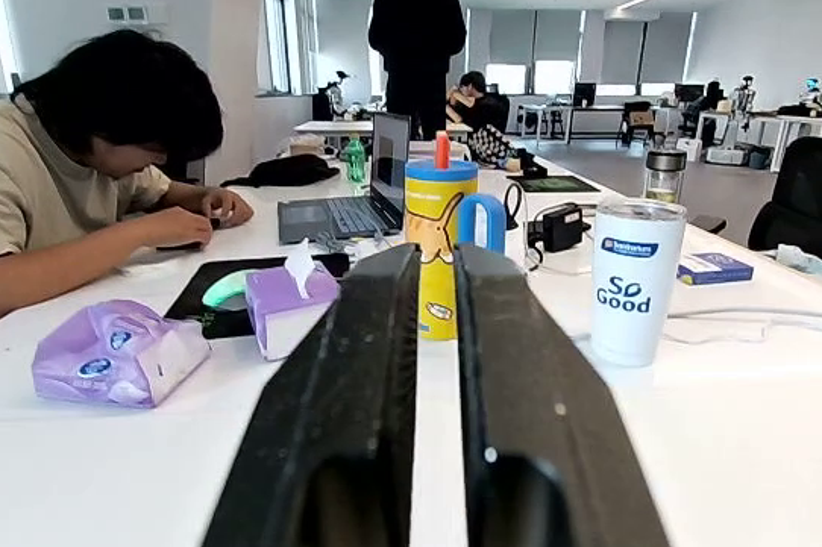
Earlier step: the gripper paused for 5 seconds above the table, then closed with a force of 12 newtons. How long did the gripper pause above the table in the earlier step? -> 5 seconds
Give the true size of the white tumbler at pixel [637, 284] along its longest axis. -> roughly 18.1 centimetres
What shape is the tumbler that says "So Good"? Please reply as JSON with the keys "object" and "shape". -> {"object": "tumbler", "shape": "tapered cylinder"}
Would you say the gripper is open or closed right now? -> Nearly closed, with a narrow gap.
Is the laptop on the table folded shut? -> No, it's open.
